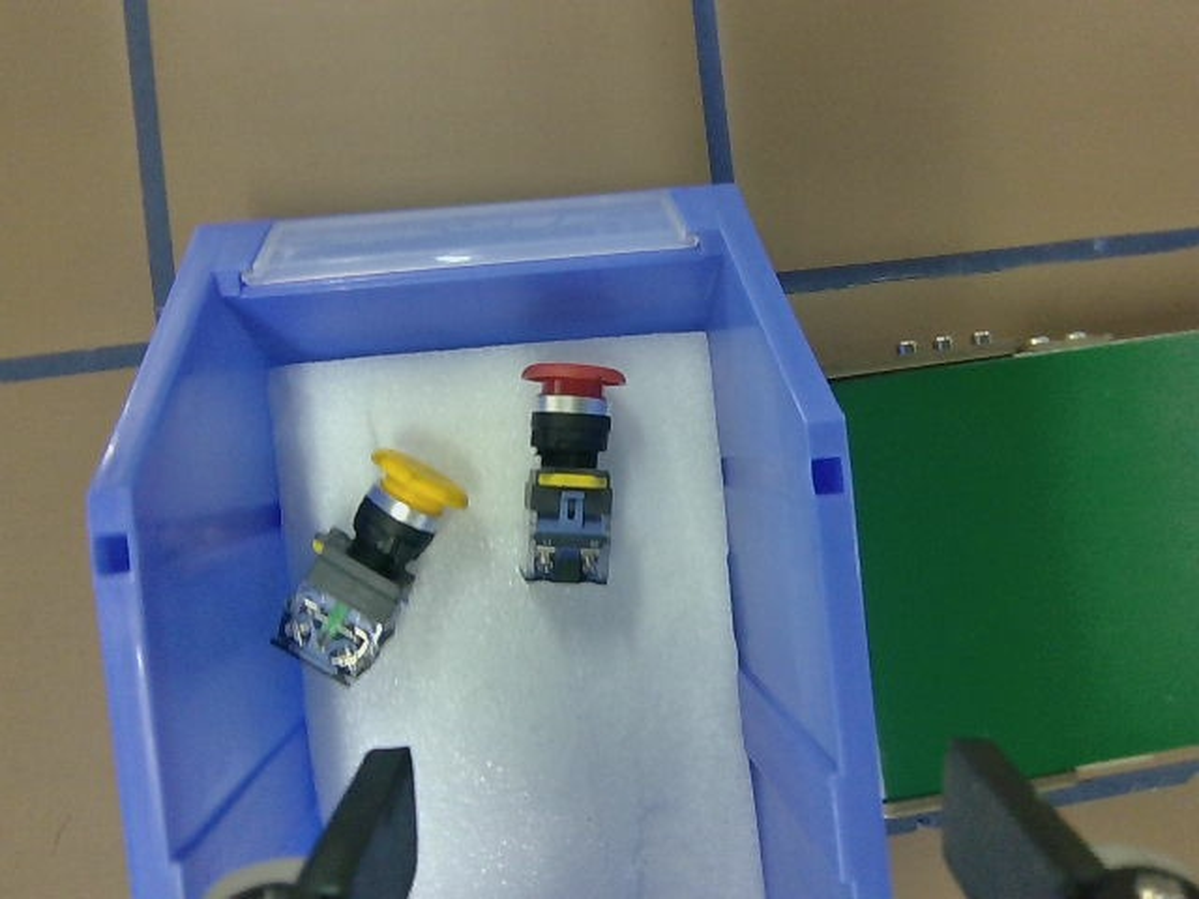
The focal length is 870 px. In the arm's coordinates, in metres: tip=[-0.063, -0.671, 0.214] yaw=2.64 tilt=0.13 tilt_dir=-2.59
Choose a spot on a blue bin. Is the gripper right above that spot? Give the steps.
Blue bin: pixel (218, 796)
Where the gripper would land: (608, 607)
Error right in the image ≈ -0.123 m
Error up in the image ≈ -0.044 m
Image right, in the arm's axes = (cos(yaw), sin(yaw)) = (cos(2.64), sin(2.64)) = (-0.877, 0.481)
Image up, in the arm's axes = (-sin(yaw), cos(yaw)) = (-0.481, -0.877)
Move = error right × image right + error up × image up = -0.123 × (-0.877, 0.481) + (-0.044) × (-0.481, -0.877) = (0.129, -0.021) m
Target = tip + move = (-0.063, -0.671) + (0.129, -0.021) = (0.066, -0.692) m
Length of the move = √(0.129² + (-0.021)²) = 0.131 m
Lined up (within 0.02 m)? 0.131 ≥ 0.02, so no
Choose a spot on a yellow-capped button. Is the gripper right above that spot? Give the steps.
Yellow-capped button: pixel (418, 486)
Where the gripper would land: (608, 607)
Error right in the image ≈ -0.069 m
Error up in the image ≈ 0.048 m
Image right, in the arm's axes = (cos(yaw), sin(yaw)) = (cos(2.64), sin(2.64)) = (-0.877, 0.481)
Image up, in the arm's axes = (-sin(yaw), cos(yaw)) = (-0.481, -0.877)
Move = error right × image right + error up × image up = -0.069 × (-0.877, 0.481) + 0.048 × (-0.481, -0.877) = (0.037, -0.075) m
Target = tip + move = (-0.063, -0.671) + (0.037, -0.075) = (-0.026, -0.746) m
Length of the move = √(0.037² + (-0.075)²) = 0.084 m
Lined up (within 0.02 m)? 0.084 ≥ 0.02, so no
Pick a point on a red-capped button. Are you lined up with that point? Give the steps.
Red-capped button: pixel (564, 379)
Where the gripper would land: (608, 607)
Error right in the image ≈ -0.017 m
Error up in the image ≈ 0.084 m
Image right, in the arm's axes = (cos(yaw), sin(yaw)) = (cos(2.64), sin(2.64)) = (-0.877, 0.481)
Image up, in the arm's axes = (-sin(yaw), cos(yaw)) = (-0.481, -0.877)
Move = error right × image right + error up × image up = -0.017 × (-0.877, 0.481) + 0.084 × (-0.481, -0.877) = (-0.025, -0.082) m
Target = tip + move = (-0.063, -0.671) + (-0.025, -0.082) = (-0.088, -0.753) m
Length of the move = √((-0.025)² + (-0.082)²) = 0.086 m
Lined up (within 0.02 m)? 0.086 ≥ 0.02, so no
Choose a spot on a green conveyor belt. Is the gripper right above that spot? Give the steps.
Green conveyor belt: pixel (1025, 486)
Where the gripper would land: (608, 607)
Error right in the image ≈ 0.146 m
Error up in the image ≈ 0.046 m
Image right, in the arm's axes = (cos(yaw), sin(yaw)) = (cos(2.64), sin(2.64)) = (-0.877, 0.481)
Image up, in the arm's axes = (-sin(yaw), cos(yaw)) = (-0.481, -0.877)
Move = error right × image right + error up × image up = 0.146 × (-0.877, 0.481) + 0.046 × (-0.481, -0.877) = (-0.150, 0.030) m
Target = tip + move = (-0.063, -0.671) + (-0.150, 0.030) = (-0.213, -0.641) m
Length of the move = √((-0.150)² + 0.030²) = 0.153 m
Lined up (within 0.02 m)? 0.153 ≥ 0.02, so no
